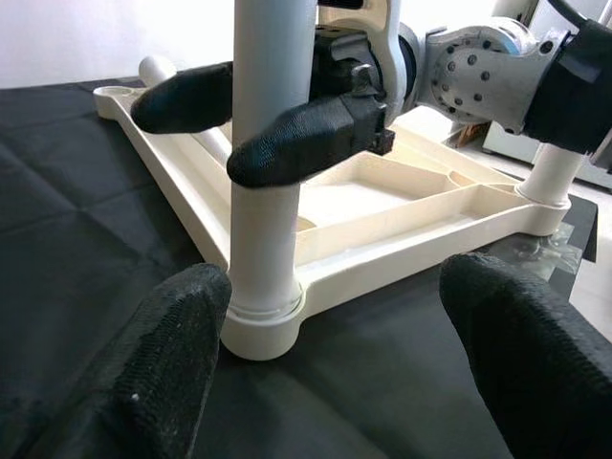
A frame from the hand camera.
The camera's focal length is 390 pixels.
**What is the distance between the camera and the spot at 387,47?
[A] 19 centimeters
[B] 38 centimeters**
[A]

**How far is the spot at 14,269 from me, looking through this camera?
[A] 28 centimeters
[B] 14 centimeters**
[A]

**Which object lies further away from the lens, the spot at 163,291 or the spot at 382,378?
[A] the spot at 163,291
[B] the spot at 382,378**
[B]

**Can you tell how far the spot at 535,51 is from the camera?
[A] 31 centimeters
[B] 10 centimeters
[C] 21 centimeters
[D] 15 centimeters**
[C]

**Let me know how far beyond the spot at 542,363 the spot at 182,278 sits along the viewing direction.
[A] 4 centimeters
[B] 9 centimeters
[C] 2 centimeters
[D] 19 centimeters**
[C]

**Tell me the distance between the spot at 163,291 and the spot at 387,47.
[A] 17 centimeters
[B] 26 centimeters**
[A]

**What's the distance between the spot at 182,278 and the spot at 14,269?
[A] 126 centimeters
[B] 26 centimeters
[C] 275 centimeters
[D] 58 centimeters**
[B]

